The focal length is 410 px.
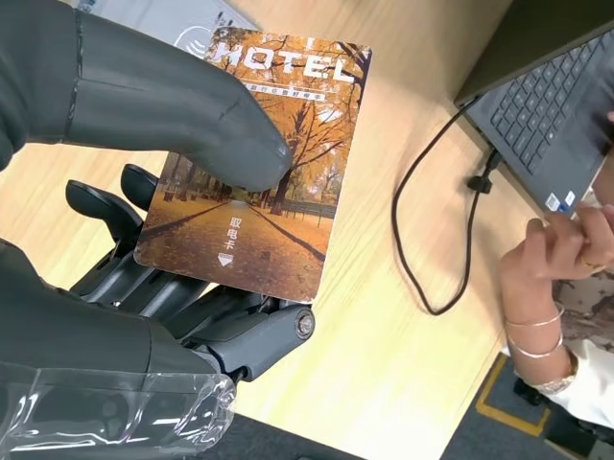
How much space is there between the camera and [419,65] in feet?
1.349

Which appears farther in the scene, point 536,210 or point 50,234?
point 536,210

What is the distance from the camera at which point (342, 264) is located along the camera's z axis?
1.351 feet

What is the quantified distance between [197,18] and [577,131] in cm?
45.7

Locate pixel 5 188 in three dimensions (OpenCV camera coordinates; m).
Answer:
(-0.212, -0.029, 0.274)

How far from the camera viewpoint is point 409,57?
0.404 m

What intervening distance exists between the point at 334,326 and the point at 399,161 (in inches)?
7.04

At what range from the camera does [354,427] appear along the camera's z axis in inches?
18.10

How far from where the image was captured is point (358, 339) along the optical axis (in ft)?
1.439

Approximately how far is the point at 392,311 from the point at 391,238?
84 mm

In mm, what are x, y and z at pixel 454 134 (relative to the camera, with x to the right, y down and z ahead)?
(154, -100, 445)

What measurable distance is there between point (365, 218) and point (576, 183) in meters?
0.300

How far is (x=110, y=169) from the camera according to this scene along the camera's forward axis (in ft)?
0.972

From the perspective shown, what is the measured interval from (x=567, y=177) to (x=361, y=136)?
292 mm

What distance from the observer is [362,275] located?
16.81 inches

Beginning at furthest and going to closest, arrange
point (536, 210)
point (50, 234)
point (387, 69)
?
1. point (536, 210)
2. point (387, 69)
3. point (50, 234)

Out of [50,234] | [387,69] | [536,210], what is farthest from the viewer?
[536,210]

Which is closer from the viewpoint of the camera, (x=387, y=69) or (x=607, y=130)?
(x=387, y=69)

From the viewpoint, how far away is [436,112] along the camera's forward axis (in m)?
0.430

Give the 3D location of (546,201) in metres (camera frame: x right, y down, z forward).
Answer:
(0.284, -0.034, 0.511)

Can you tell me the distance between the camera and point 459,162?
458 mm

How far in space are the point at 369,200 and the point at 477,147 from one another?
14.7cm
